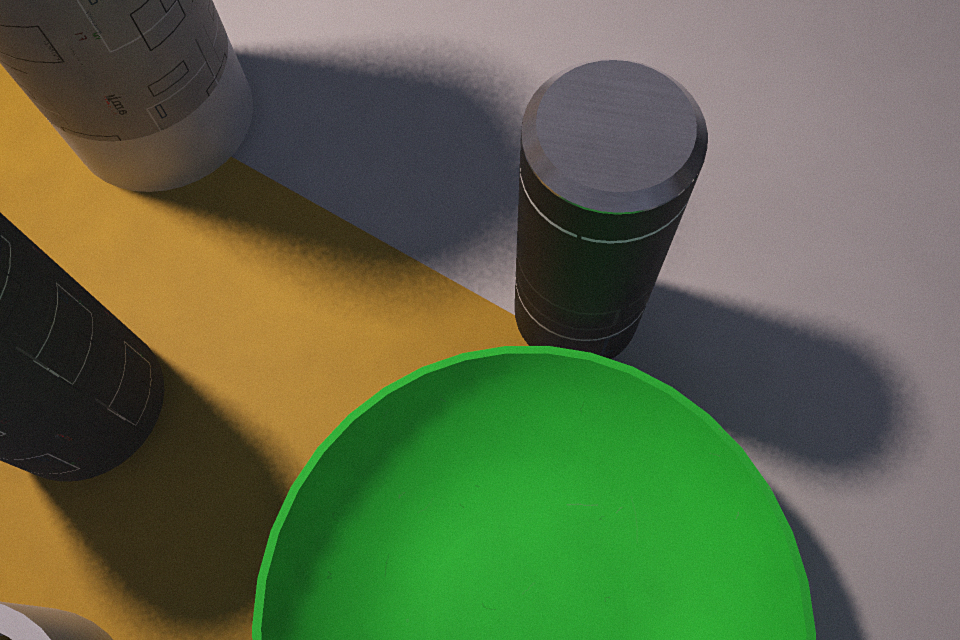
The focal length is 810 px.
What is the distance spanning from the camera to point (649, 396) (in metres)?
0.296

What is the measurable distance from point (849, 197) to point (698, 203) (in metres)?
0.069

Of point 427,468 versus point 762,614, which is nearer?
point 762,614

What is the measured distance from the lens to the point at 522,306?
316 mm

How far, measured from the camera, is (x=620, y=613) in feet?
0.980

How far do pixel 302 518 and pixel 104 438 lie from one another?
0.274 ft

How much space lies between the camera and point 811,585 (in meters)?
0.306

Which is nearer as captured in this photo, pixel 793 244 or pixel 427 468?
pixel 427 468

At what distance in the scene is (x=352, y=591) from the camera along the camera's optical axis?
0.968ft

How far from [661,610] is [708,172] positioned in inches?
7.79

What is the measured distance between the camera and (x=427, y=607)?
0.301 meters

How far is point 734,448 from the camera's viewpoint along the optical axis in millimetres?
282

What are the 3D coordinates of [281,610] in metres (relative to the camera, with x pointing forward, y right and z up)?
(0.273, -0.067, -0.098)

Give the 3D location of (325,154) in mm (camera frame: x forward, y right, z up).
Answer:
(388, -74, 79)

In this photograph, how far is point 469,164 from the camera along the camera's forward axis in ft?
1.260

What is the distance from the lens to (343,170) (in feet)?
1.261

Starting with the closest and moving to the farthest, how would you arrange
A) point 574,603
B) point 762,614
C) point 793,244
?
point 762,614
point 574,603
point 793,244

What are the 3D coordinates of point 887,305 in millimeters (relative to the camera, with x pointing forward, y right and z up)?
(350, 176, 6)

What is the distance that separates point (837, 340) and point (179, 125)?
0.297 m

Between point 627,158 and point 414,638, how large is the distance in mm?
189

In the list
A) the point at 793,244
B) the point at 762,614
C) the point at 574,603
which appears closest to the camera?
the point at 762,614

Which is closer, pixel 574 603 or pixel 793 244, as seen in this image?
pixel 574 603

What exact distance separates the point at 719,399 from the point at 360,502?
15.2 centimetres
